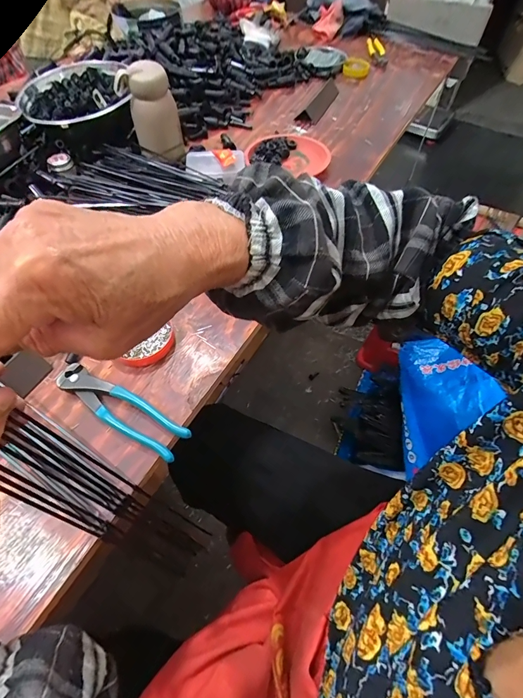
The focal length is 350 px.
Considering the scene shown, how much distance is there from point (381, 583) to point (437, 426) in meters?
0.695

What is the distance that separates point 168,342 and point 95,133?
471 millimetres

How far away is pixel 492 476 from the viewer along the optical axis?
0.218 meters

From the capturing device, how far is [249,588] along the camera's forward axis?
54.7 centimetres

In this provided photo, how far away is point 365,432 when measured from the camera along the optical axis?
1.042 m

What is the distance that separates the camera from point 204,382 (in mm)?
415

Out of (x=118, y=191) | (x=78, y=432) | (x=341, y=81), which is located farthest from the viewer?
(x=341, y=81)

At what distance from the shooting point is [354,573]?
30.0 centimetres

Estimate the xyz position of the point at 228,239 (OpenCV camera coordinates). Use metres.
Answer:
(-0.018, -0.060, 0.194)

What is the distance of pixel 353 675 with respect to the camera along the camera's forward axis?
0.217 metres

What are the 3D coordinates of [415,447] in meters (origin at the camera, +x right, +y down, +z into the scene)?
(0.400, 0.257, 0.925)

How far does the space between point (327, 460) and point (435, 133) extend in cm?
219.7

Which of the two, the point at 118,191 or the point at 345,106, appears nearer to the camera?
the point at 118,191

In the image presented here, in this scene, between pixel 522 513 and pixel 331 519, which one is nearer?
pixel 522 513

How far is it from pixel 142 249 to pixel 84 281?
3.2 cm

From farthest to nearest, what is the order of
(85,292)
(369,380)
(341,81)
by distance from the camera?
(369,380), (341,81), (85,292)

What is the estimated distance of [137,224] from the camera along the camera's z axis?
17.8 centimetres

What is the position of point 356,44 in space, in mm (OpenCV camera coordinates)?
(274, -880, 1025)

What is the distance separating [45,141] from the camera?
65.9 centimetres

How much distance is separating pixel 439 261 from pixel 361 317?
0.067m

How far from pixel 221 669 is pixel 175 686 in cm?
5.6

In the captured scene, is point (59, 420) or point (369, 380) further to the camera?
point (369, 380)

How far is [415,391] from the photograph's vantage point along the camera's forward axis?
91.6 centimetres
